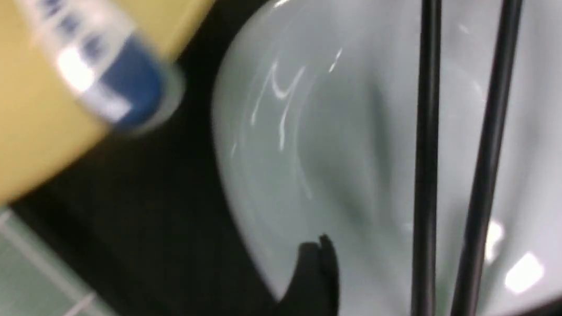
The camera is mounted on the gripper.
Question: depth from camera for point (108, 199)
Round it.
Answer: approximately 19cm

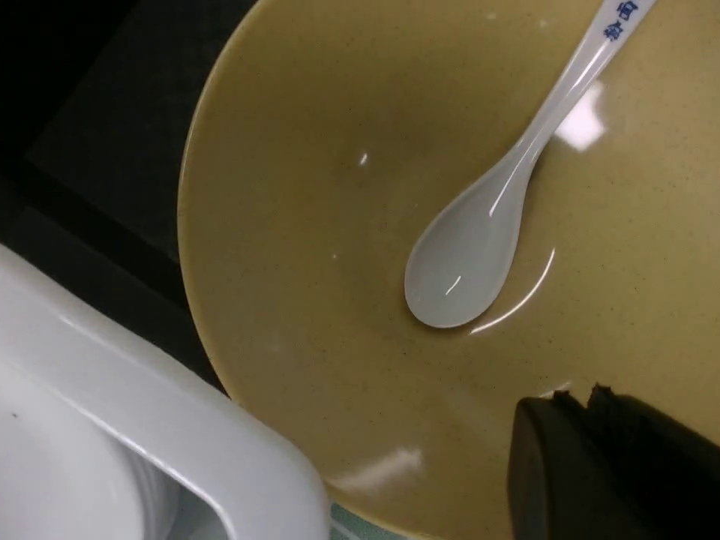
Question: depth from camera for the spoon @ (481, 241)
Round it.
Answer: approximately 29cm

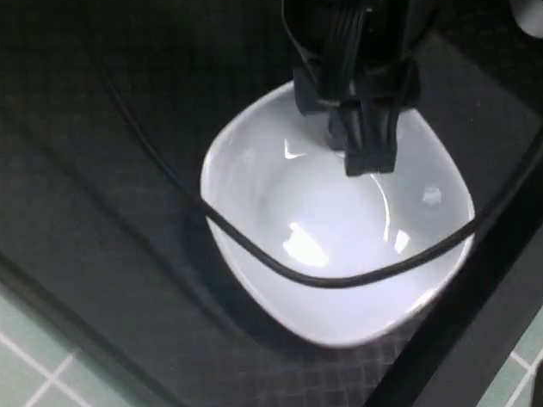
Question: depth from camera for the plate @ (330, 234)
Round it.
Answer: approximately 40cm

